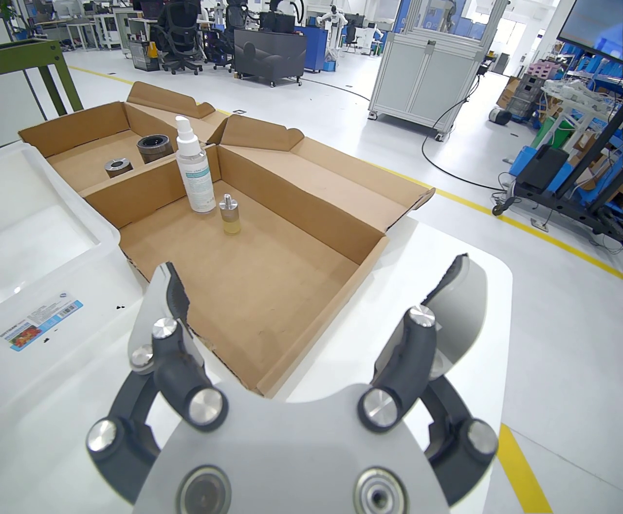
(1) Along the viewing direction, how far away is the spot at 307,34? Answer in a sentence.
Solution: The z-distance from the camera to the spot at 307,34 is 13.0 ft.
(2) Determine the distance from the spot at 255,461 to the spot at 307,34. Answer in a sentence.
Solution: The actual distance between the spot at 255,461 and the spot at 307,34 is close to 18.0 ft.
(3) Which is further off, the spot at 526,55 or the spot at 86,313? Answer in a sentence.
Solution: Looking at the spot at 526,55 and the spot at 86,313, the one further back is the spot at 526,55.
